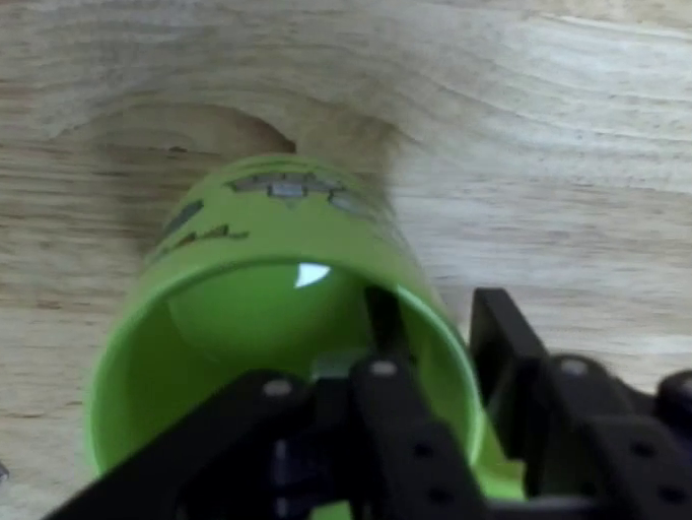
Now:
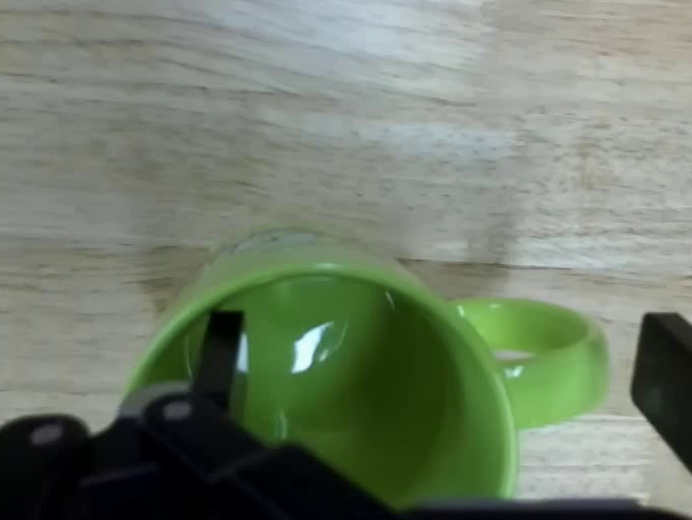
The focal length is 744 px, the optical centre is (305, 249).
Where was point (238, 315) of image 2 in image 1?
on the gripper
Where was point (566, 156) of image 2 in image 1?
out of view
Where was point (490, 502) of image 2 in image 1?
on the gripper
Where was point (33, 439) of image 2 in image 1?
on the gripper
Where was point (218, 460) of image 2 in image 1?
on the gripper
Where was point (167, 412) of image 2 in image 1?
on the gripper
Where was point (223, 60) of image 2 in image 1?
out of view
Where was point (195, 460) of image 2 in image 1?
on the gripper
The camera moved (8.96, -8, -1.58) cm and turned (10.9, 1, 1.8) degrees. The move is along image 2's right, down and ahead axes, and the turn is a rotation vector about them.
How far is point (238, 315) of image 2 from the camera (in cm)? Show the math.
In image 1: it moves with the camera, so can't triangulate
Depth by eye ≈ 15.0 cm
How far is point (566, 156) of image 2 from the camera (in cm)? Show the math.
In image 1: out of view, so can't triangulate
Depth by eye ≈ 24.6 cm
